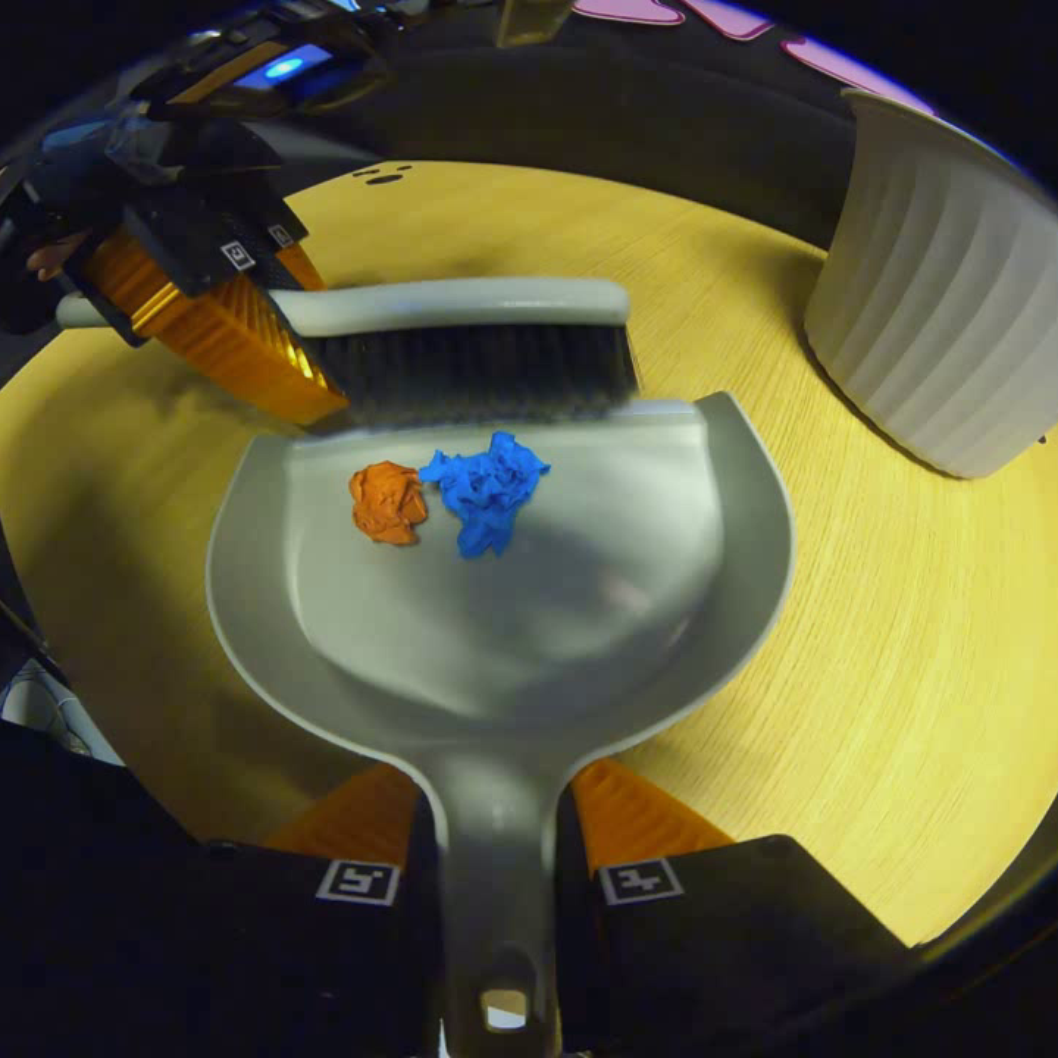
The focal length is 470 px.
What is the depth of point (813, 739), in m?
0.130
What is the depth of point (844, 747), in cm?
12.6
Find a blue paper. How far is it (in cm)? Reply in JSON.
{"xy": [485, 485], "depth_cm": 16.5}
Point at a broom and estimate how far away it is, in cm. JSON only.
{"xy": [463, 346], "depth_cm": 15.4}
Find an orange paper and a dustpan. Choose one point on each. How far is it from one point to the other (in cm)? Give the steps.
Orange paper: at (387, 503), depth ≈ 16.6 cm
Dustpan: at (492, 632), depth ≈ 15.0 cm
Offset in the image plane ≈ 6.2 cm
Depth offset = 16.6 - 15.0 = 1.6 cm
Distance = sqrt(offset in the image plane^2 + depth offset^2) = sqrt(6.2^2 + 1.6^2) = 6.4 cm
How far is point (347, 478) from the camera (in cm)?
17.8
